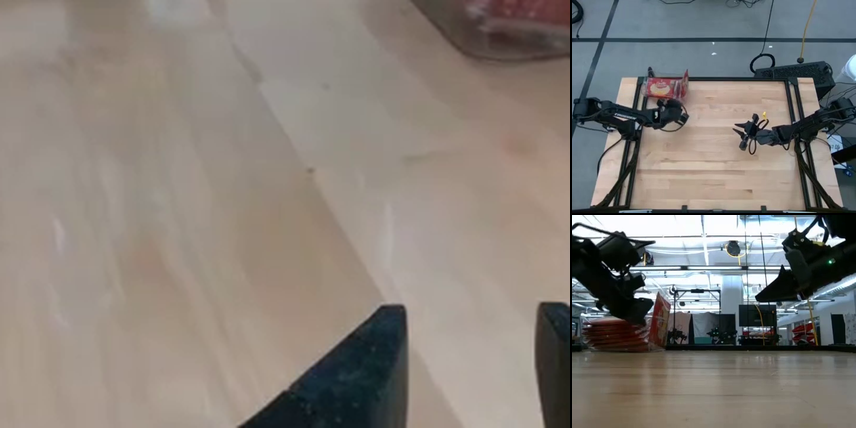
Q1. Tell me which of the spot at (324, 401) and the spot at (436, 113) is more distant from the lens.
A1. spot at (436, 113)

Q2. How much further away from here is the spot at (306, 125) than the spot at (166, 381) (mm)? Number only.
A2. 121

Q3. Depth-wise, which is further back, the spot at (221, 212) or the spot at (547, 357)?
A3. spot at (221, 212)

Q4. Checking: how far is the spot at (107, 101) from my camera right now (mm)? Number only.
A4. 391

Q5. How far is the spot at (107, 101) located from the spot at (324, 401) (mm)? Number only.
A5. 343

